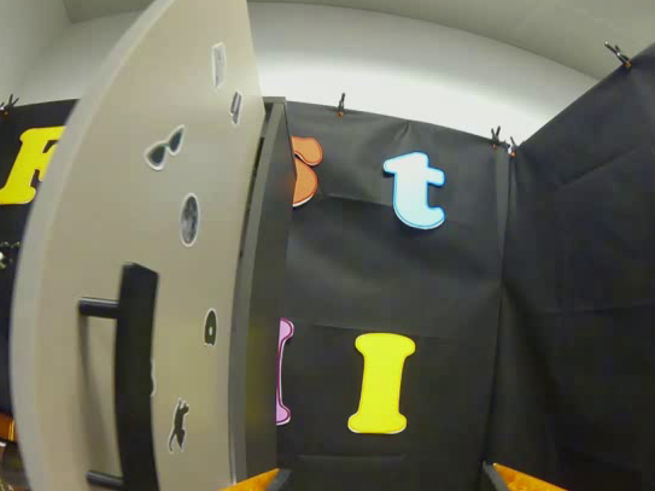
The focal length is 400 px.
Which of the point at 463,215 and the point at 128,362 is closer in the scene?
the point at 128,362

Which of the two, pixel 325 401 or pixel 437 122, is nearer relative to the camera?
pixel 325 401

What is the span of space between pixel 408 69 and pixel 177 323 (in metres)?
1.523

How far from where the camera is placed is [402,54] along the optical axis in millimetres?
1475

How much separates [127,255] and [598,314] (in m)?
0.815

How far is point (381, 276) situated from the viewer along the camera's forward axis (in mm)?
990

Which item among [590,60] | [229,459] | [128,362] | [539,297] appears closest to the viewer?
[128,362]

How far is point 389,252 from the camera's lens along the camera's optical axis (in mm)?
1009

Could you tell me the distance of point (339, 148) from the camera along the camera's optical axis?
1065mm

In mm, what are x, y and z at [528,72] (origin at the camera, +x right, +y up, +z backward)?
(928, 1006, -1554)

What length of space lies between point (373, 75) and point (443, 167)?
2.005 ft

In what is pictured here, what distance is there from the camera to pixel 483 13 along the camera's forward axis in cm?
149.9

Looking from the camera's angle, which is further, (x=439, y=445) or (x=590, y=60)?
(x=590, y=60)

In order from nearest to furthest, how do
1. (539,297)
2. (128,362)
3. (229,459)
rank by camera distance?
(128,362), (229,459), (539,297)

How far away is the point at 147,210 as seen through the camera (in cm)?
22.7

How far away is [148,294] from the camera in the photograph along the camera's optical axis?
0.549ft

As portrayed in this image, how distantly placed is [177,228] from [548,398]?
2.833 ft

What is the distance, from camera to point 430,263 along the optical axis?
101.3cm

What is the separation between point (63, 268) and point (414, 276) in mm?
927

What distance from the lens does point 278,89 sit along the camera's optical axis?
4.281 feet

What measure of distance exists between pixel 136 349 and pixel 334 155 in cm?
97.0

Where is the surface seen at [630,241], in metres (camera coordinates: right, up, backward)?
(0.587, 0.031, -0.596)

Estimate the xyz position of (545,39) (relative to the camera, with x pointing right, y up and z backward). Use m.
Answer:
(1.042, 1.270, -1.515)
